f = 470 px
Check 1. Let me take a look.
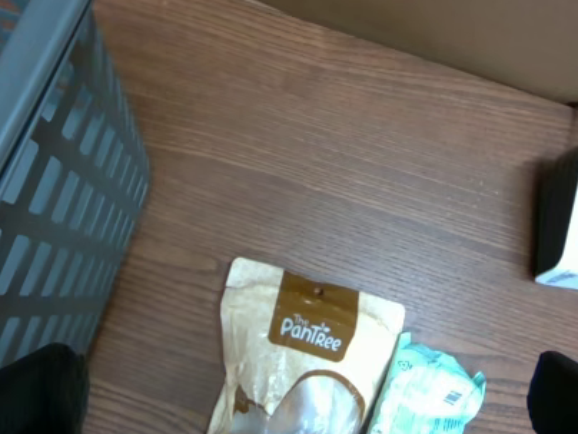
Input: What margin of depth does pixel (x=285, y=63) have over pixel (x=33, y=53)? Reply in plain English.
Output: Taking pixel (x=33, y=53) as the reference, pixel (x=285, y=63) is farther away by 30.8 cm.
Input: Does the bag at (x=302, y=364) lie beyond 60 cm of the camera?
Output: no
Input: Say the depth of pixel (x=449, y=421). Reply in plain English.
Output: Measured from the camera, pixel (x=449, y=421) is 37.1 cm away.
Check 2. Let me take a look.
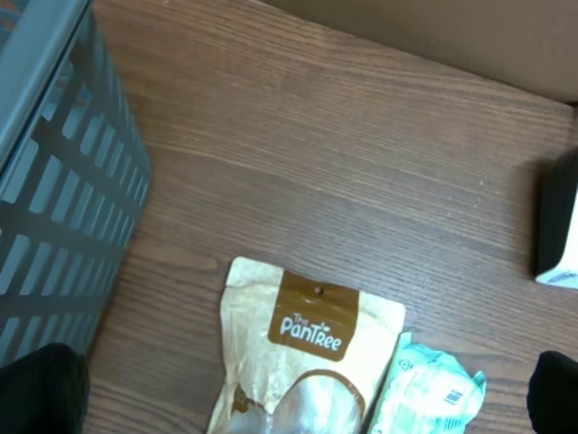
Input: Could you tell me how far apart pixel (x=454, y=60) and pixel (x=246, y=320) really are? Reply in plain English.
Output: Pixel (x=454, y=60) and pixel (x=246, y=320) are 31.8 cm apart.
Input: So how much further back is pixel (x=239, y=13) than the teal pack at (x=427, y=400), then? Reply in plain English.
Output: Depth-wise, pixel (x=239, y=13) exceeds the teal pack at (x=427, y=400) by 8.8 cm.
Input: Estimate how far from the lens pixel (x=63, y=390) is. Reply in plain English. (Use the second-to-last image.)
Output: Seen from the camera, pixel (x=63, y=390) lies at a depth of 9.3 cm.
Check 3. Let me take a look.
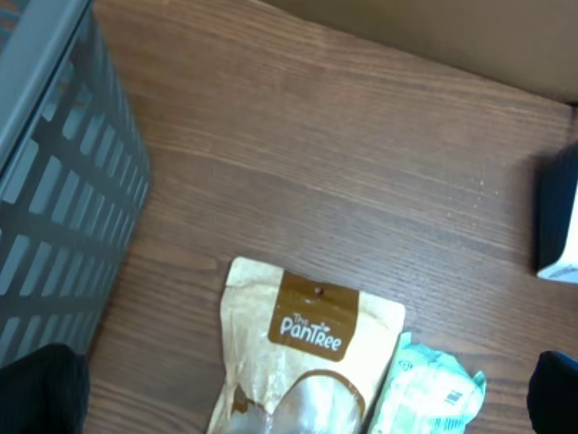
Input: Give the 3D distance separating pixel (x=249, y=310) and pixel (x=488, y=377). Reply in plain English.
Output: The actual distance between pixel (x=249, y=310) and pixel (x=488, y=377) is close to 21.5 cm.
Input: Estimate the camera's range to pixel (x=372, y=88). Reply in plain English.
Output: Seen from the camera, pixel (x=372, y=88) lies at a depth of 44.7 cm.
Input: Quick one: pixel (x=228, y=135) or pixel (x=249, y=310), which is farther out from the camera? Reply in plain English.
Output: Out of pixel (x=249, y=310) and pixel (x=228, y=135), the one further from the camera is pixel (x=228, y=135).
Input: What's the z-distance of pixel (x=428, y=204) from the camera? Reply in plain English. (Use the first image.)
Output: Pixel (x=428, y=204) has a depth from the camera of 42.7 cm.
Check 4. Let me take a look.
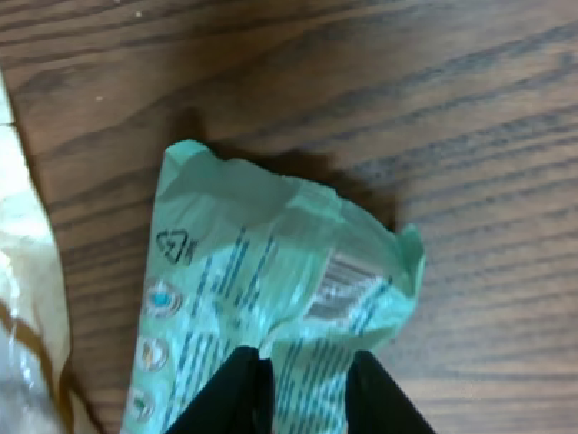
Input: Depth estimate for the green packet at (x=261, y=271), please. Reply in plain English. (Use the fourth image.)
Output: From the lens, the green packet at (x=261, y=271) is about 12.6 cm away.
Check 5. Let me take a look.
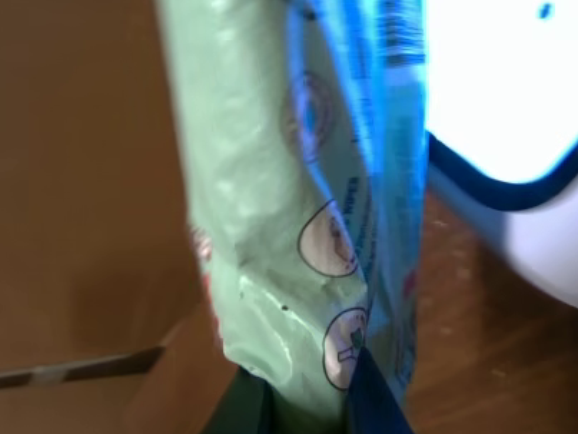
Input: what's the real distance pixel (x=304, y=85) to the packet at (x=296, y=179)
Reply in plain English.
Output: The segment joining pixel (x=304, y=85) and the packet at (x=296, y=179) has a length of 1.6 cm.
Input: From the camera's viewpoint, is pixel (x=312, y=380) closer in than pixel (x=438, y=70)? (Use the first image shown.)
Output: yes
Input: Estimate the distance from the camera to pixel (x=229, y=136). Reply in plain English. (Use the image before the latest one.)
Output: The z-distance from the camera to pixel (x=229, y=136) is 13.6 cm.
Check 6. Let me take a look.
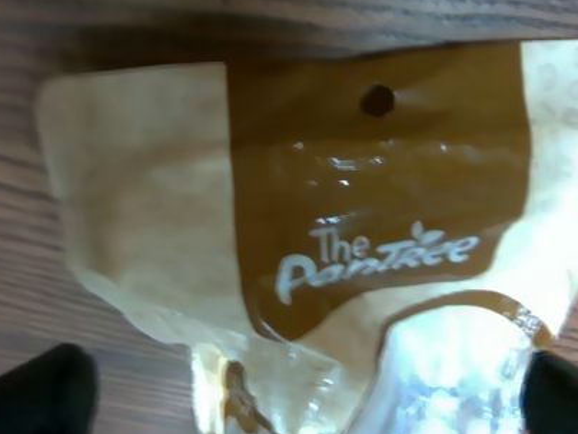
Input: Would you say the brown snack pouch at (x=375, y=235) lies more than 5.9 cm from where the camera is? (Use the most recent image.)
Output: yes
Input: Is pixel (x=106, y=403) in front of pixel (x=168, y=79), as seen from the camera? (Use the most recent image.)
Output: no
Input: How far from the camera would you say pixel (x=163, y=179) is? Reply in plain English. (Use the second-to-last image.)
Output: The estimated depth of pixel (x=163, y=179) from the camera is 30.9 cm.
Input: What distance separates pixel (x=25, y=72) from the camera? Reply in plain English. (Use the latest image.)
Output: The image puts pixel (x=25, y=72) at a depth of 11.9 cm.
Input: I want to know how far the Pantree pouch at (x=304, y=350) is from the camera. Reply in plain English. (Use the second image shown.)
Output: The image puts the Pantree pouch at (x=304, y=350) at a depth of 36.4 cm.
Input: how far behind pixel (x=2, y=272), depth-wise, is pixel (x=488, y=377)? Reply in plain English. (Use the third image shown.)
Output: From the camera, pixel (x=488, y=377) is more distant than pixel (x=2, y=272) by 19.1 cm.
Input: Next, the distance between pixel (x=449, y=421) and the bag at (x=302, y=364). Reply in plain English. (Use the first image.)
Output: The distance separating pixel (x=449, y=421) and the bag at (x=302, y=364) is roughly 12.9 cm.
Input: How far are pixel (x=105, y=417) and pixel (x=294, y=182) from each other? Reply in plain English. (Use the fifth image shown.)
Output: Between pixel (x=105, y=417) and pixel (x=294, y=182), the distance is 74.1 cm.
